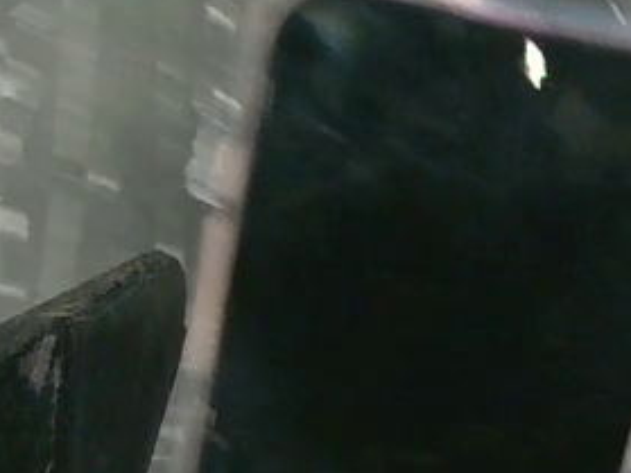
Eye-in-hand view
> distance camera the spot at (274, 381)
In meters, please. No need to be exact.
Approx. 0.17 m
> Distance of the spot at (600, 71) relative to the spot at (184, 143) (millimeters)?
Approx. 71 mm
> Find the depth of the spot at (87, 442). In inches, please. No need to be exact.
Approx. 5 in
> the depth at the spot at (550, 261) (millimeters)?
Approx. 149 mm
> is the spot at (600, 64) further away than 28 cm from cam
No
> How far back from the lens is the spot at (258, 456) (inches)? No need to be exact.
Approx. 7 in
